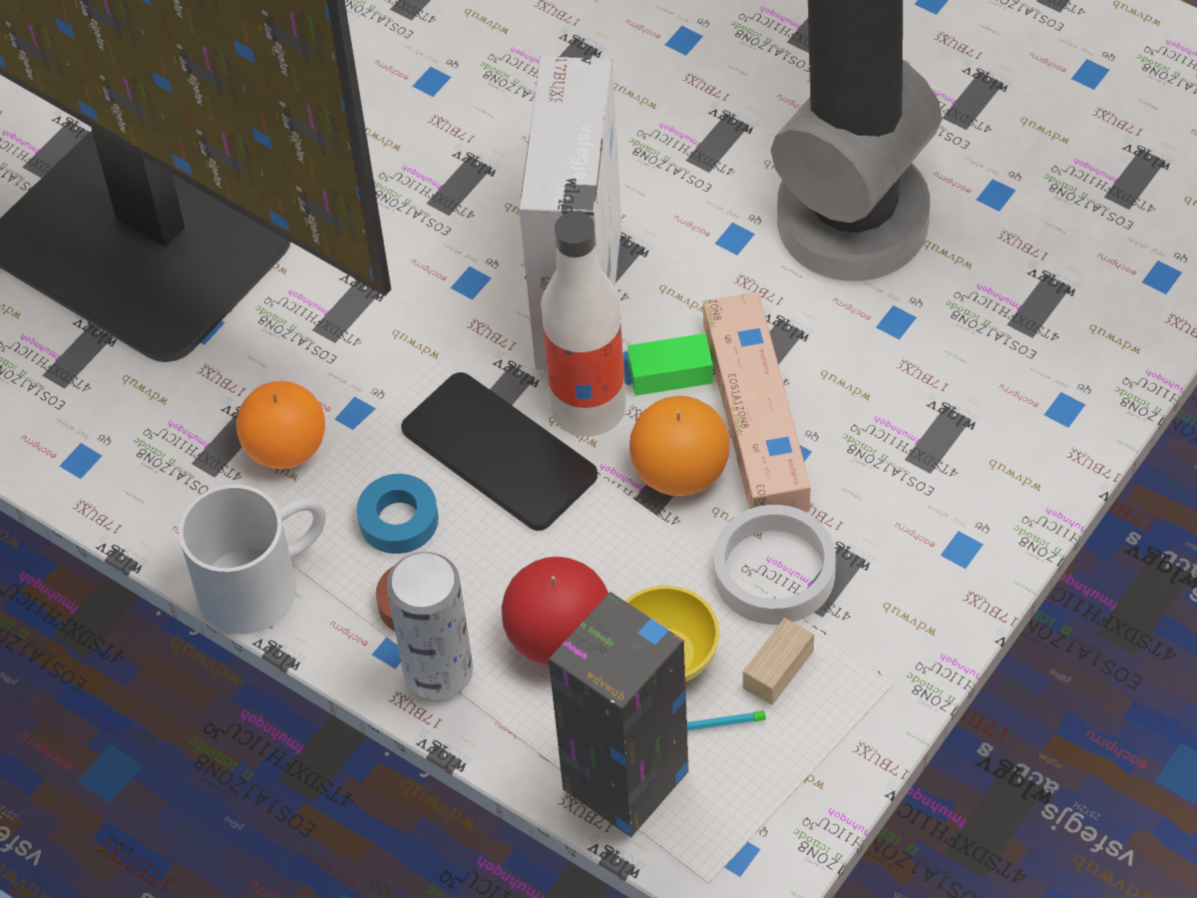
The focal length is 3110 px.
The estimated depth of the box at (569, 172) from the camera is 2.35 meters.
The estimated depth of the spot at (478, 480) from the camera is 2.44 meters.
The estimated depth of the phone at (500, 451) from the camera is 2.45 meters.
